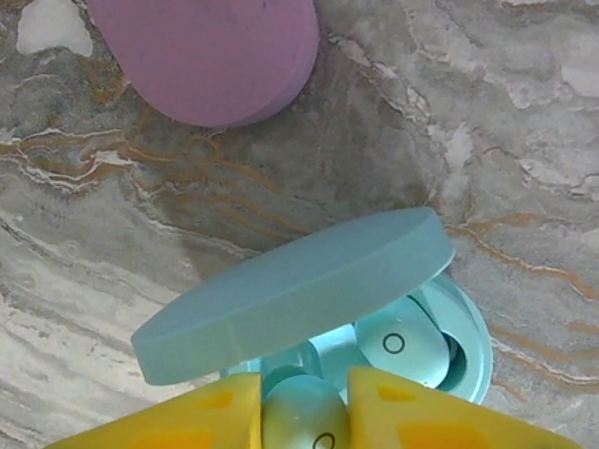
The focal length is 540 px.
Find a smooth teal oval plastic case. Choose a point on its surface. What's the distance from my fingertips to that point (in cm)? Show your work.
Where the fingertips would meet: pixel (306, 397), depth ≈ 9.3 cm
Smooth teal oval plastic case: pixel (285, 316), depth ≈ 7.7 cm
Forward = object depth - fingertip depth = 7.7 - 9.3 = -1.6 cm
Right of the fingertips ≈ -0.3 cm
Down from the fingertips ≈ -1.8 cm
Straight-line distance = √(forward² + right² + down²) = √((-1.6)² + (-0.3)² + (-1.8)²) = 2.4 cm
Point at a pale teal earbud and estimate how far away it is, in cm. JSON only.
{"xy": [401, 343], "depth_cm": 10.3}
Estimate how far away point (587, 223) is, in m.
0.118
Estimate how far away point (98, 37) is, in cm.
13.4
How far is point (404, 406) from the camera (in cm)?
7.6
